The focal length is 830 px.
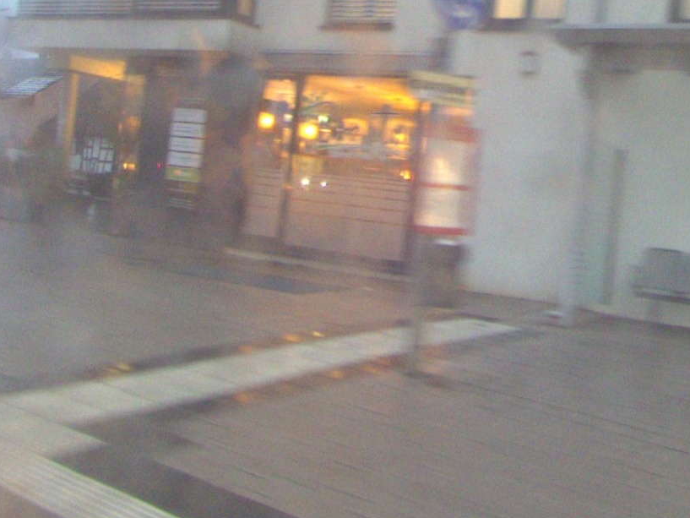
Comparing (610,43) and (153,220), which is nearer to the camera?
(610,43)

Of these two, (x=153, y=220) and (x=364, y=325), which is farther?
(x=153, y=220)

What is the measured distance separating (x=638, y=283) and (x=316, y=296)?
379 cm

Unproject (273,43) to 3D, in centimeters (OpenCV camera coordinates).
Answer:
(-107, -312, 1264)

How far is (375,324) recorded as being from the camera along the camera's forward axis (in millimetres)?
7714

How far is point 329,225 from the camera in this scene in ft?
40.2

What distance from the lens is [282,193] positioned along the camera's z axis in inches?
506

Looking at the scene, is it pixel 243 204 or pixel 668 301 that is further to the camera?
pixel 243 204

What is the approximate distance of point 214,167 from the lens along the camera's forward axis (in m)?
13.3

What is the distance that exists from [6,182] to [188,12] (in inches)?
220

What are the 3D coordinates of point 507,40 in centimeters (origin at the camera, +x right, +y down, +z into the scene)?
(209, -272, 1049)

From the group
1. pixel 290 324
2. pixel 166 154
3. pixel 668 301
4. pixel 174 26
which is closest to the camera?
pixel 290 324

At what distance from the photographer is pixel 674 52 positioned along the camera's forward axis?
788 cm

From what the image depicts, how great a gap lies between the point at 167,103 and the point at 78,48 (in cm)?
174

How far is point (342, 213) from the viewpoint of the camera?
12129 mm

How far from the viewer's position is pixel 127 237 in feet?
47.0

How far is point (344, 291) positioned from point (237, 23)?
185 inches

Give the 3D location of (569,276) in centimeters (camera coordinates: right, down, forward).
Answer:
(279, 22, 1011)

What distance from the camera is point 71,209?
1500 cm

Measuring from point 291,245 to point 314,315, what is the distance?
481cm

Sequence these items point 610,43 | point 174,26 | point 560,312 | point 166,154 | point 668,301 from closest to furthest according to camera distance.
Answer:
1. point 610,43
2. point 668,301
3. point 560,312
4. point 174,26
5. point 166,154

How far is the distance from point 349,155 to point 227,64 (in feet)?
8.34

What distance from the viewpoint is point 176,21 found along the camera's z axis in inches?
504
